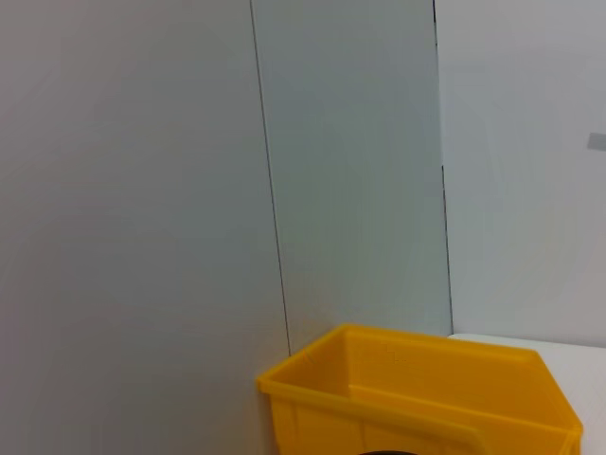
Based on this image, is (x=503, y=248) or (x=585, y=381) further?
(x=503, y=248)

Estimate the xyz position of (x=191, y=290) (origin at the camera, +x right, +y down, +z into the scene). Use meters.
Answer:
(-0.073, 0.043, 0.403)

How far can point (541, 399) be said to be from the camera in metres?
0.466

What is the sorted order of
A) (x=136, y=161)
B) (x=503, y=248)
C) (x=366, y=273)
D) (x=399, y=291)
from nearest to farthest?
1. (x=136, y=161)
2. (x=366, y=273)
3. (x=399, y=291)
4. (x=503, y=248)

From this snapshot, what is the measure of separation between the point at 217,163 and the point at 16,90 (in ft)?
0.502

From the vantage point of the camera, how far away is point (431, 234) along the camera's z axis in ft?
2.563

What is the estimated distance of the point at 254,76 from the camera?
1.488 ft

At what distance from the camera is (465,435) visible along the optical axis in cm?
36.5

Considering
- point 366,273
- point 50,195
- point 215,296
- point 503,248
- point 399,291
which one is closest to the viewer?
point 50,195

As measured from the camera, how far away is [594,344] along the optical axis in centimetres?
75.9

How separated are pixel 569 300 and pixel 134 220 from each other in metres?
0.617

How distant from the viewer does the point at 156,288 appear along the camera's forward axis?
37.6 cm

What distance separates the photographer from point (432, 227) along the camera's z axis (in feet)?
2.571

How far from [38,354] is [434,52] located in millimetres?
628

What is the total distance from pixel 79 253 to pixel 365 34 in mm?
400

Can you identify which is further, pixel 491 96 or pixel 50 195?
pixel 491 96

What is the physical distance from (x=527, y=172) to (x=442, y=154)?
0.113 metres

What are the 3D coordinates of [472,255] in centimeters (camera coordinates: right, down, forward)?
(24.8, 3.6, 81.5)

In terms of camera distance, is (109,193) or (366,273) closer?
(109,193)

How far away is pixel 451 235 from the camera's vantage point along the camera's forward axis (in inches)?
32.44

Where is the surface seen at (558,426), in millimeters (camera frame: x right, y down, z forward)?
(207, 155, 461)

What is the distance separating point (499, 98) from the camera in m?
0.746

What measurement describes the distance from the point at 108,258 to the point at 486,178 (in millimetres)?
576
